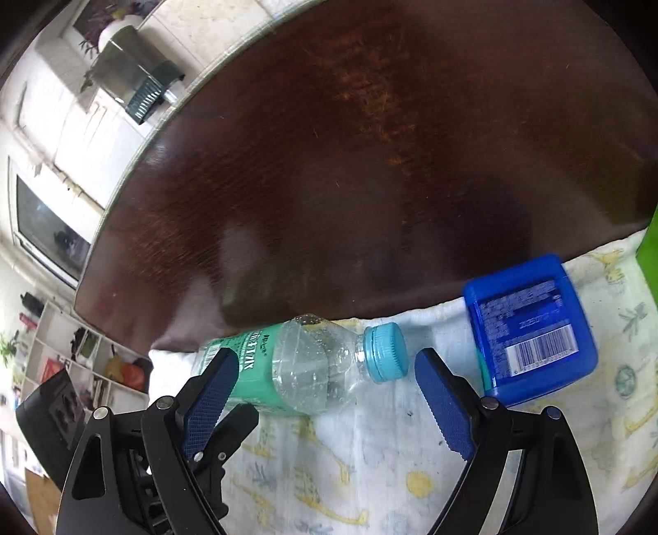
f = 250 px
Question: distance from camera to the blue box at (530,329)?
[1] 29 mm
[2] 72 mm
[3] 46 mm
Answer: [2]

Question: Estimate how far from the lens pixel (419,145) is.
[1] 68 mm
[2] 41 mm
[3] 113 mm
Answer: [1]

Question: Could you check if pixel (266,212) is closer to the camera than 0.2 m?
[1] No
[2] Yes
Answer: [2]

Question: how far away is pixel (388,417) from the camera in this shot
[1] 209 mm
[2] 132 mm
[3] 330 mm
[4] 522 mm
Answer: [2]

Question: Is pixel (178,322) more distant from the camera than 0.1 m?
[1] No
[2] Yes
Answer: [2]

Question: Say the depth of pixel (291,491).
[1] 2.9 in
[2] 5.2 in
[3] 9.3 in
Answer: [2]

